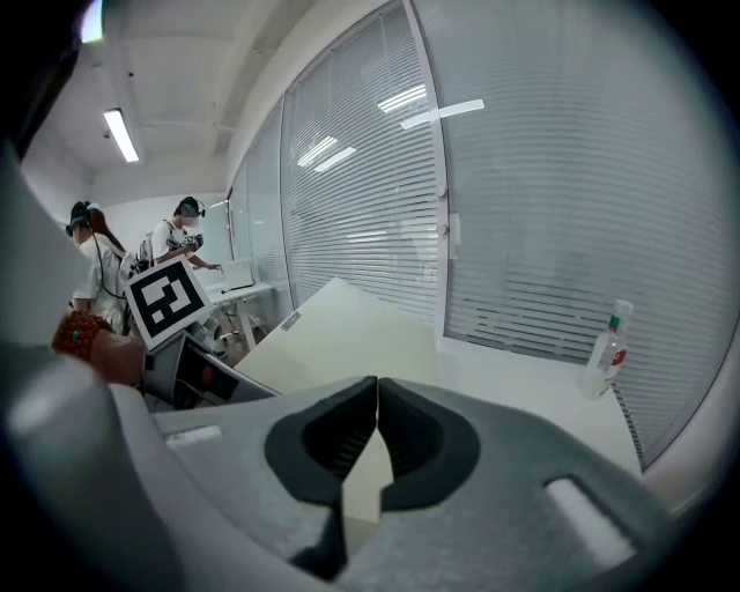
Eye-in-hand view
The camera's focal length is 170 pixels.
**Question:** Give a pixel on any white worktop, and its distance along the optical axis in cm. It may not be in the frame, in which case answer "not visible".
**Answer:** (520, 394), 28.5 cm

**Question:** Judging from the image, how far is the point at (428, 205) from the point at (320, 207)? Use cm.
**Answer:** 59.9 cm

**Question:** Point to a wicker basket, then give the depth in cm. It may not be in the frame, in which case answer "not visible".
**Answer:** not visible

